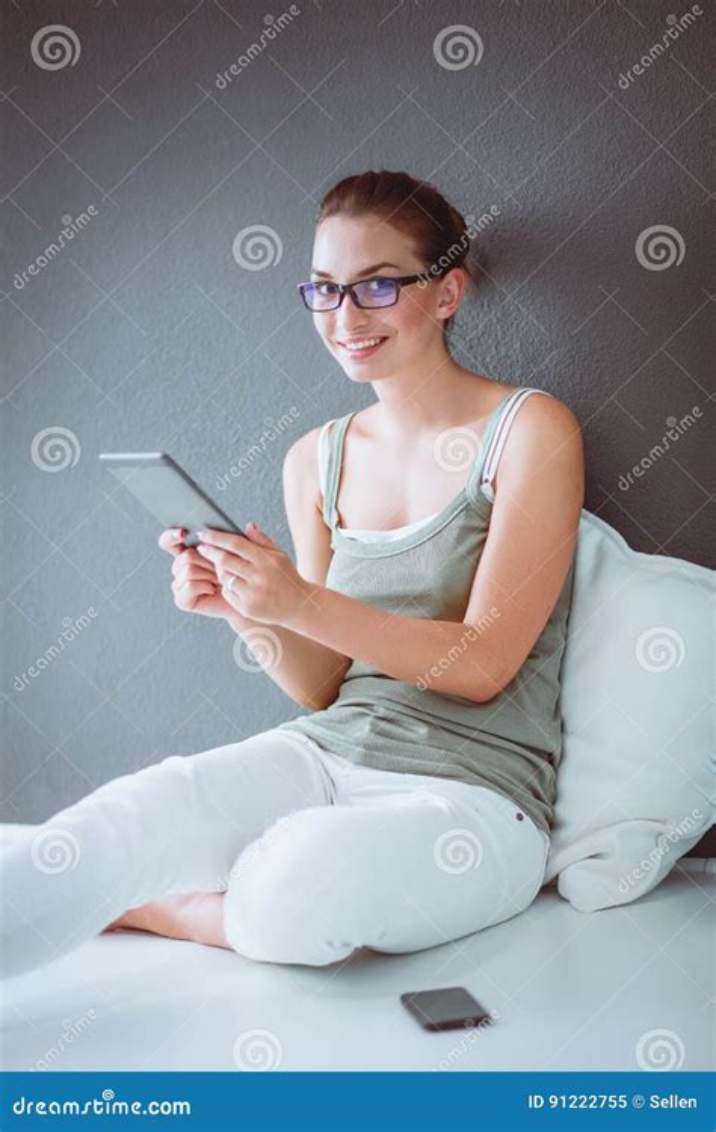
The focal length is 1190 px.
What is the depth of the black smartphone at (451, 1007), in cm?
132.3
